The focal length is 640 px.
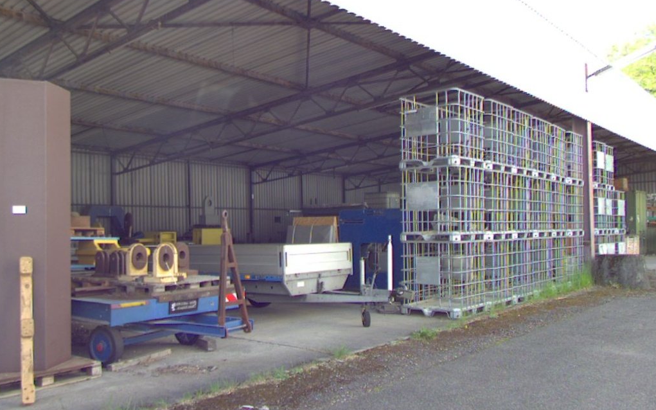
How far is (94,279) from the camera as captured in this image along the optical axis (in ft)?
23.2

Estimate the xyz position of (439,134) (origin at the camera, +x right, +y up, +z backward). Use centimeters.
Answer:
(189, 118, -1163)

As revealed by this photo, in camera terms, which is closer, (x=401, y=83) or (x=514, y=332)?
(x=514, y=332)

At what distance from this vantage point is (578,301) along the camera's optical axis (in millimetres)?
12837

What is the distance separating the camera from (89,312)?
20.0 feet

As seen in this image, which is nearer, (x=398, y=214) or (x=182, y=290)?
(x=182, y=290)

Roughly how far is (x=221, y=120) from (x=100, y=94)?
159 inches

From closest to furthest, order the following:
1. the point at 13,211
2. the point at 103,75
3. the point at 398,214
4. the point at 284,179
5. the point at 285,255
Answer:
1. the point at 13,211
2. the point at 285,255
3. the point at 398,214
4. the point at 103,75
5. the point at 284,179

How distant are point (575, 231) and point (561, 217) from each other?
3.86 feet

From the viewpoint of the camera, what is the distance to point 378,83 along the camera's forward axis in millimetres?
18046

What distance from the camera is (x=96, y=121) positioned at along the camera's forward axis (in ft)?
58.4

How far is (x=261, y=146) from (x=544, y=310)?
1460 centimetres

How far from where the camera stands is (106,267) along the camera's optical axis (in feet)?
24.4

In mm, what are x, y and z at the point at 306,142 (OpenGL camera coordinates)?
(-881, 2352, -25213)

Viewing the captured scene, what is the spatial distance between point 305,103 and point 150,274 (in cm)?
1281

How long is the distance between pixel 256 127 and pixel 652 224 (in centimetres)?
2116

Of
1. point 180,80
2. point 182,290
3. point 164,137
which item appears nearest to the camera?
point 182,290

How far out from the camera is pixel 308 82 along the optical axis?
1700 cm

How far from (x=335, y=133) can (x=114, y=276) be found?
57.8 ft

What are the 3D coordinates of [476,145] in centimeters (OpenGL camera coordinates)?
(230, 91, -1072)

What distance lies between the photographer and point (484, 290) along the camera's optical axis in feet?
42.0

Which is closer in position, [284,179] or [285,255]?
[285,255]

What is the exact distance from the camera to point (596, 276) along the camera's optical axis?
16.4 metres
